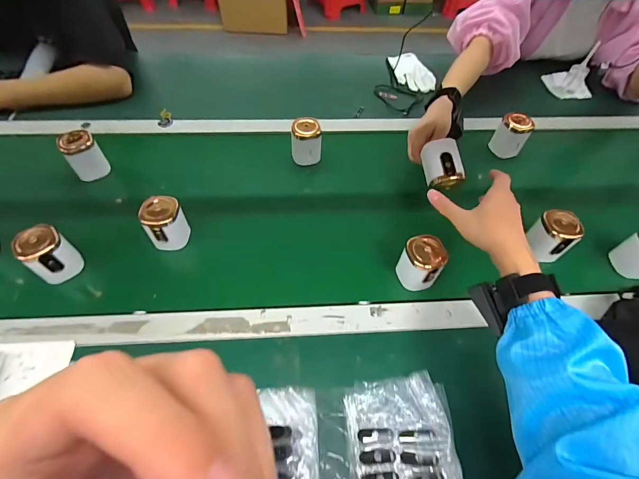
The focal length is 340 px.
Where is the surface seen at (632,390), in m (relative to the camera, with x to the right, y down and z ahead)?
(0.264, 0.128, 0.288)

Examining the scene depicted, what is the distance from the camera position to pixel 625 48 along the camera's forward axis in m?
0.84

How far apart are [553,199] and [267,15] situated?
2.33 metres

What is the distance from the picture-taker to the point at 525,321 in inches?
13.87

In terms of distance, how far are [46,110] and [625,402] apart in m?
1.06

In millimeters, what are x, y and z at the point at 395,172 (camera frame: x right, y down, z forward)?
(152, -134, 684)

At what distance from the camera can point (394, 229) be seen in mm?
691

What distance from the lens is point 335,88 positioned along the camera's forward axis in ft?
2.97

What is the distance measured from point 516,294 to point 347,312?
22.0cm

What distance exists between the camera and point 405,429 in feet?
1.32

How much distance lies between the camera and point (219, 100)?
0.95 metres

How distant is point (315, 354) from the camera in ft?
1.54

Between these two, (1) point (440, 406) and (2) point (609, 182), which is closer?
(1) point (440, 406)

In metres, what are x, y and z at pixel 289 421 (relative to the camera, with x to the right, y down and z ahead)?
(-0.034, 0.208, 0.392)

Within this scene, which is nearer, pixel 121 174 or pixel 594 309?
pixel 594 309

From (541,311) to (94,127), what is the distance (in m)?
0.84

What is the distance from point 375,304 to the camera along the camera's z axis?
513 millimetres

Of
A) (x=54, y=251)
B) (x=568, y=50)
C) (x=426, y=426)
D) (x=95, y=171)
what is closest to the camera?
(x=426, y=426)

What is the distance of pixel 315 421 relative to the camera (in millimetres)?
400

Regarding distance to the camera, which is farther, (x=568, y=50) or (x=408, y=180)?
(x=568, y=50)

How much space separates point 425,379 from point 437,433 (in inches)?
2.44

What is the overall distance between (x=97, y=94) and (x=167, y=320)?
1.938ft

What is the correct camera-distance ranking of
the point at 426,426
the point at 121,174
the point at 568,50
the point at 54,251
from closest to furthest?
the point at 426,426
the point at 54,251
the point at 121,174
the point at 568,50
